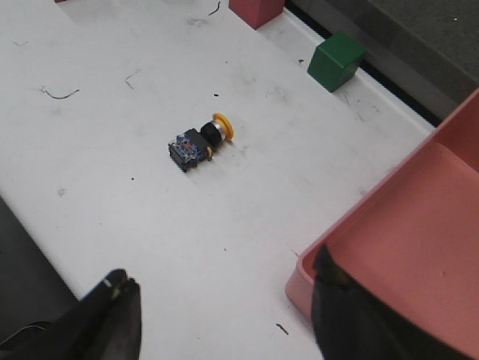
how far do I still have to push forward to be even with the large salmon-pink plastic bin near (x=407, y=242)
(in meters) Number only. 0.311
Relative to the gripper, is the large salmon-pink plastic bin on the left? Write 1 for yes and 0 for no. 0
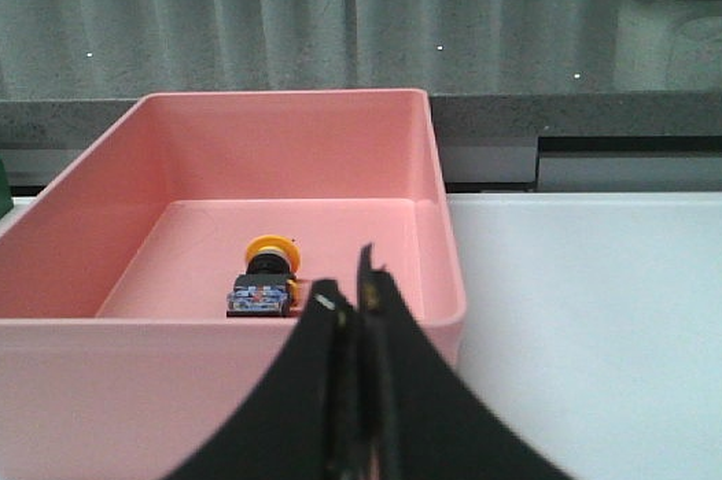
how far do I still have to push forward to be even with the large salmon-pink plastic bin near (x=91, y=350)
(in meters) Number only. 0.141
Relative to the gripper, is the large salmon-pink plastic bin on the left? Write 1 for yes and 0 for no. 1
